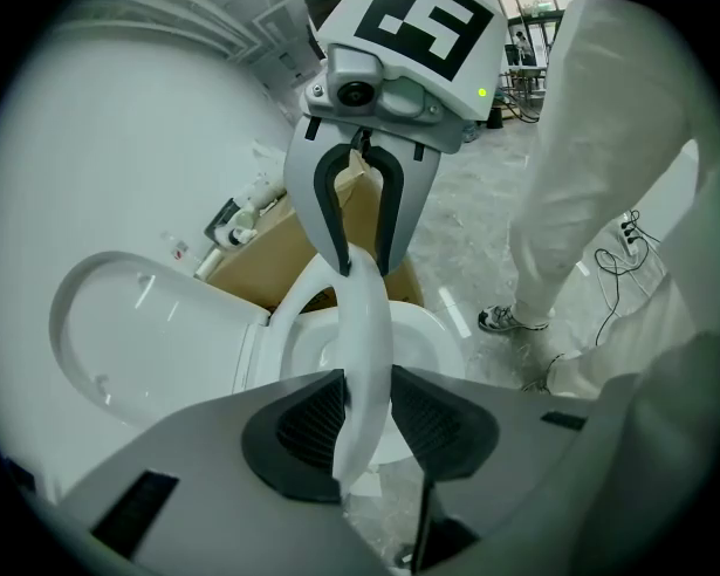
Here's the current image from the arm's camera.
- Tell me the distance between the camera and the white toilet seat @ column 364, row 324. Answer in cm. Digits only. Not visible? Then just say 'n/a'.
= 11.2
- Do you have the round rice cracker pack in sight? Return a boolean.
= False
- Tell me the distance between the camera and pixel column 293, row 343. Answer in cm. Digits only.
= 44.7
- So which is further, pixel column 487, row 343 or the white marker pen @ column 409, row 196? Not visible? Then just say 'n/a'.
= n/a
